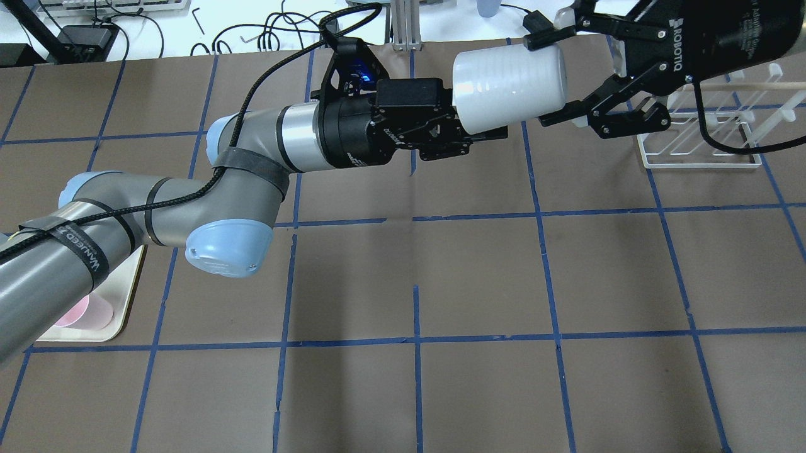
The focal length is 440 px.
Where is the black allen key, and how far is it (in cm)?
(193, 12), 129.0 cm
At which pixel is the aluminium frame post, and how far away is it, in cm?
(406, 17), 97.9 cm
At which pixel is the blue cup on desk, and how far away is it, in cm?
(487, 9), 119.0 cm
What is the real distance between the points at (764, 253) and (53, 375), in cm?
132.8
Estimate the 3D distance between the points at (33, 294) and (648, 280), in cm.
86.9
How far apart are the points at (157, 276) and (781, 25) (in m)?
0.966
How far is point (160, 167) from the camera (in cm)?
97.8
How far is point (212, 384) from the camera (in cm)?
77.2
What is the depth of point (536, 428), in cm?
71.6
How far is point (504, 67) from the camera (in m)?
0.358
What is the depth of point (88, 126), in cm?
103.7
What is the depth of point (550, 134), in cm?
94.7
